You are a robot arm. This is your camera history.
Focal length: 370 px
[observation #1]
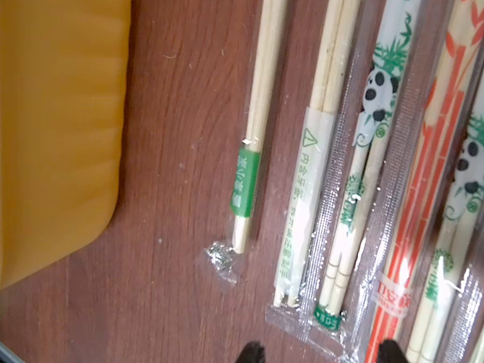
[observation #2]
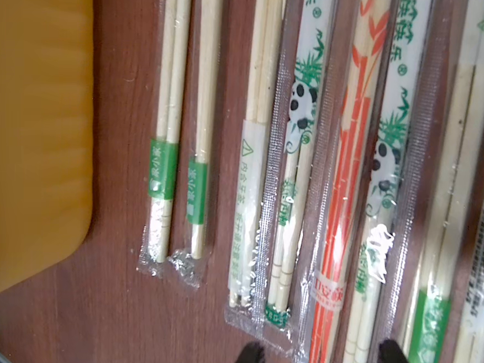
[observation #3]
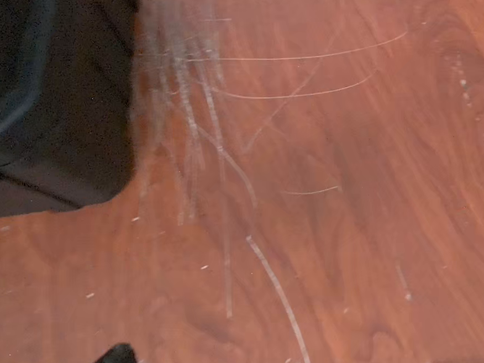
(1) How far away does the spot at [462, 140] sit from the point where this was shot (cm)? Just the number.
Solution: 23.9
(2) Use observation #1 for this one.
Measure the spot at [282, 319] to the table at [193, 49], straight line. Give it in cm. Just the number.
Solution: 11.4
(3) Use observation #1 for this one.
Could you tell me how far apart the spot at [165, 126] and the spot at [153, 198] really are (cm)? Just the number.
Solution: 3.5
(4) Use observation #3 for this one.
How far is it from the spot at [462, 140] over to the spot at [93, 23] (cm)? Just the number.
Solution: 25.2
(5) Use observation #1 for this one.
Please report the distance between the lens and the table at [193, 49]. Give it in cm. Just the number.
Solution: 16.4
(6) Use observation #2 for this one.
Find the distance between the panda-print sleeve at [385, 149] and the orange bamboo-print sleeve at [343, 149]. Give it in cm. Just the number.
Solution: 1.5
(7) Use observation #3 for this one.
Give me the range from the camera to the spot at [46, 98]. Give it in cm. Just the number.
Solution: 17.6
